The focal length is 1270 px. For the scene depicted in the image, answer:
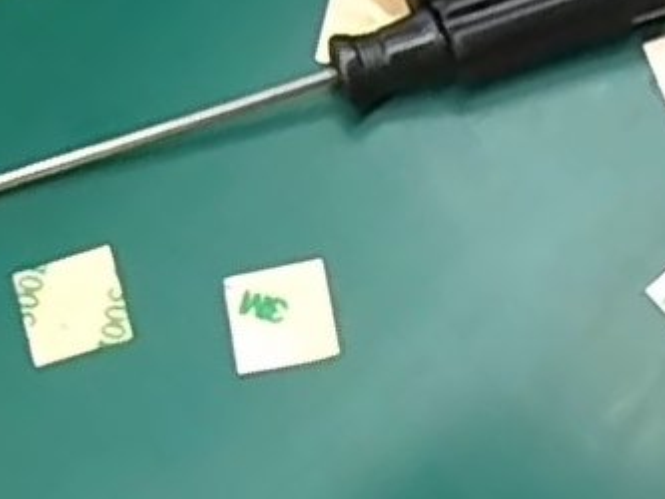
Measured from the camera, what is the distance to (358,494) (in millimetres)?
182

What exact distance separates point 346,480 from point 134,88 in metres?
0.070

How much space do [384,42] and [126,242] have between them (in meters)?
0.049

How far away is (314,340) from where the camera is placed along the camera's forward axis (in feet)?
0.620

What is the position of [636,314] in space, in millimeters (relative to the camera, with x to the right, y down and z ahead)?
(45, 10, 186)

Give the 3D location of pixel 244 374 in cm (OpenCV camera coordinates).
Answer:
(-1.3, 1.8, 18.7)

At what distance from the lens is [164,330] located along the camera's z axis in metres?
0.192

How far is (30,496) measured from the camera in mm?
186

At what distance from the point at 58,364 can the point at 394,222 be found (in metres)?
0.054

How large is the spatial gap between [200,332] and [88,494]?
2.8cm

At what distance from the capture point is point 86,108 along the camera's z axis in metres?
0.202

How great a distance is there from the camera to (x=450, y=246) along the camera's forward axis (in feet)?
0.629

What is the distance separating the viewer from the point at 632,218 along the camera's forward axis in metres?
0.190

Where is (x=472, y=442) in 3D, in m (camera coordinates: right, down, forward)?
(0.020, 0.028, 0.183)

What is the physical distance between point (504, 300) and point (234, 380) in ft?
0.137

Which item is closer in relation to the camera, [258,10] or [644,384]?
[644,384]

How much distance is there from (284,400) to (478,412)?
0.028 metres

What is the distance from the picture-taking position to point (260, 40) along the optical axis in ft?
0.664

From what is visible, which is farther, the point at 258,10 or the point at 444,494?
the point at 258,10

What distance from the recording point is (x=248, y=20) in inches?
8.03
